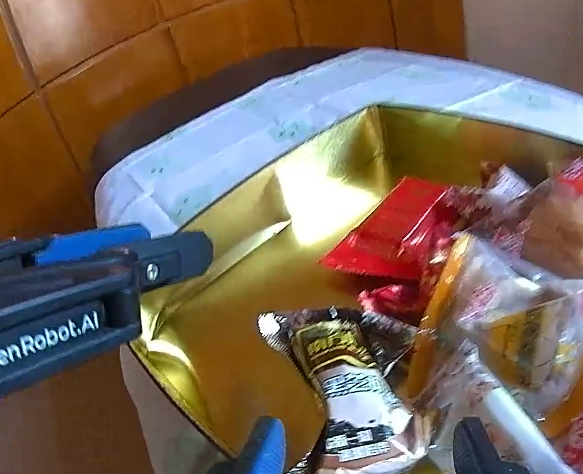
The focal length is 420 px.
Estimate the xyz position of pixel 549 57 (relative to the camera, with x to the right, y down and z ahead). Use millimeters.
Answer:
(898, -721, 1240)

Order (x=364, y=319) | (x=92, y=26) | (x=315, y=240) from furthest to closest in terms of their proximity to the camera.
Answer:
(x=92, y=26) → (x=315, y=240) → (x=364, y=319)

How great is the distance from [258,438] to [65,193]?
1208 millimetres

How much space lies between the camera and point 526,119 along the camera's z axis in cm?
38.1

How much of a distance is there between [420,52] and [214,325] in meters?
1.58

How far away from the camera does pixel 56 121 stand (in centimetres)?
99.5

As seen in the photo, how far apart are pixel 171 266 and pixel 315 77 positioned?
1.939 ft

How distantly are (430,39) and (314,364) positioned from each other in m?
1.66

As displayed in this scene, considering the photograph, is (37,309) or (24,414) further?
(24,414)

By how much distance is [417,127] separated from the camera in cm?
33.8

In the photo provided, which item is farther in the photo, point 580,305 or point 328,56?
point 328,56

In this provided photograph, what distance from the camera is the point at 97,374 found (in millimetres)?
984

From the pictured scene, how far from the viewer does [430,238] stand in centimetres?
24.0

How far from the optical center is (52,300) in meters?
0.08

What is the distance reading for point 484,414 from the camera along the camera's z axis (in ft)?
0.45

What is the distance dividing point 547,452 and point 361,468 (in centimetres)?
6.8

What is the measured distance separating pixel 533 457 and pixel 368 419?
2.48 inches

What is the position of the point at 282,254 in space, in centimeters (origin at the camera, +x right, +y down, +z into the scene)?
(-0.7, 1.2, 30.3)

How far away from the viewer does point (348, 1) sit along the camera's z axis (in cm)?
127.5

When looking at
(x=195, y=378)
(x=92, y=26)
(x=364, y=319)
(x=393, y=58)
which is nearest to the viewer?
(x=364, y=319)

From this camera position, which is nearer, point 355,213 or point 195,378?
point 195,378

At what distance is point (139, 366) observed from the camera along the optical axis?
27.4 cm

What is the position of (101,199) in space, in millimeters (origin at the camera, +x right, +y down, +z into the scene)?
(-268, -62, 546)
